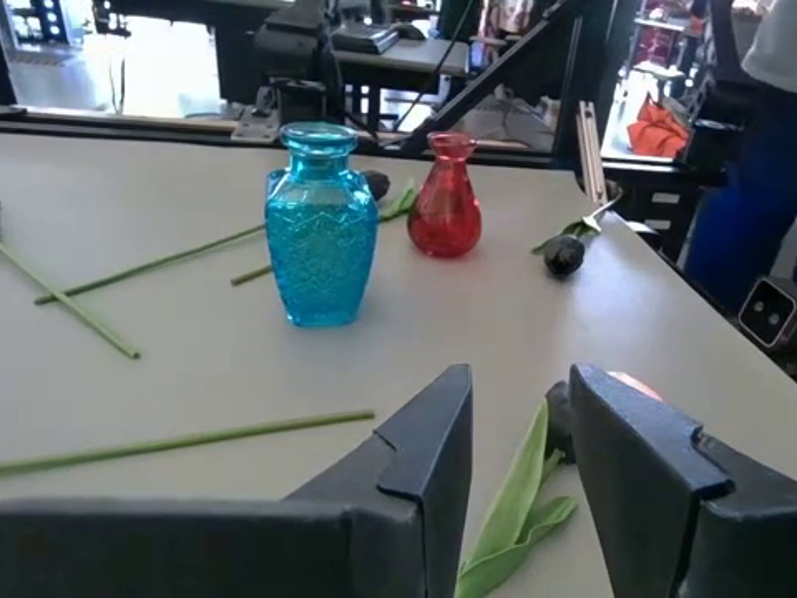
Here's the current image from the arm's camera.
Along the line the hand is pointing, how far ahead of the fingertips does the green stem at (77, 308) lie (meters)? Approx. 0.23 meters
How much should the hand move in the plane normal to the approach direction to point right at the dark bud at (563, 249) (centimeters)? 7 centimeters to the right, 6 centimeters down
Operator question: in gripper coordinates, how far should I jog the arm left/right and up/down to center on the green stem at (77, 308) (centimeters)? 27 centimeters to the left, 7 centimeters down
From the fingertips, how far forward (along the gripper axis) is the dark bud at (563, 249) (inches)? Approx. 15 inches
